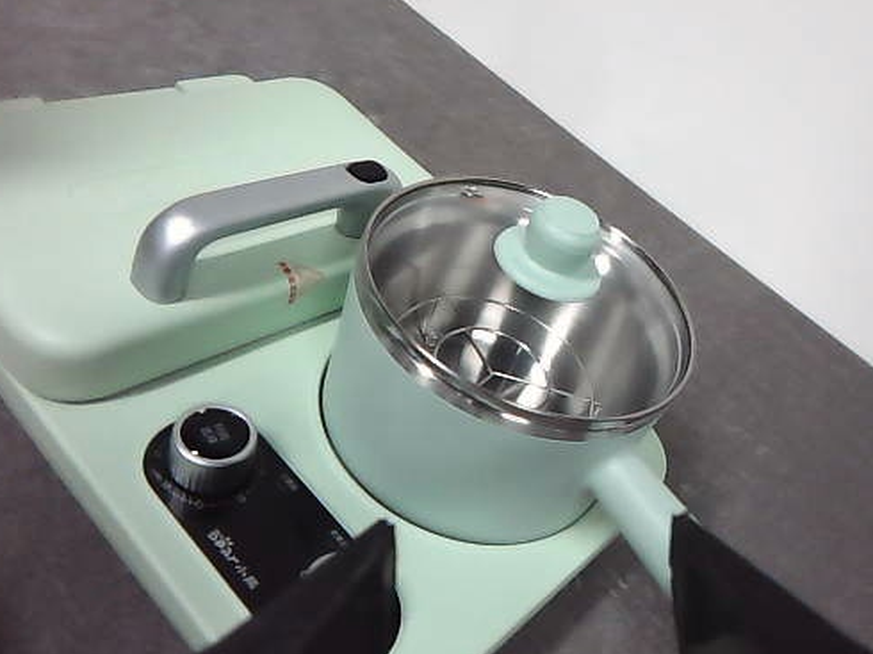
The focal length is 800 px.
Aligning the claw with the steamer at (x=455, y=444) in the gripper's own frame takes 3.1 cm left and 8.0 cm down.
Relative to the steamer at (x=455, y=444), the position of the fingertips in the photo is lower.
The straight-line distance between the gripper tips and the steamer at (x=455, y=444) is 20.3 cm.
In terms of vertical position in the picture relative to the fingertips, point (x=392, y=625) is further down.
